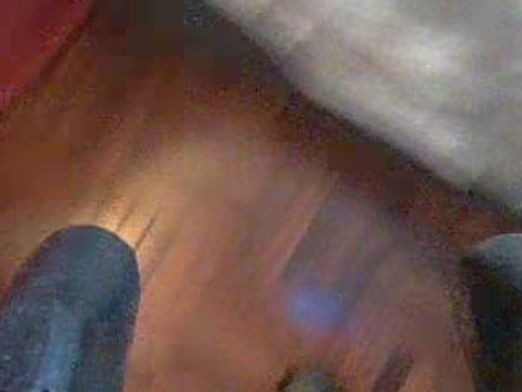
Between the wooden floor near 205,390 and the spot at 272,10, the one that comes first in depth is the spot at 272,10.
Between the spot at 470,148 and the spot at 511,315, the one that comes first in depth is the spot at 511,315.
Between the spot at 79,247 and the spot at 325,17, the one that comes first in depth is the spot at 79,247.
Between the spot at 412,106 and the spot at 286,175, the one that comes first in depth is the spot at 412,106.
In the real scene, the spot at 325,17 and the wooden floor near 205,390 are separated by 40.4 cm, point to point.
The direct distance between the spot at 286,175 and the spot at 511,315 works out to 59.3 cm.
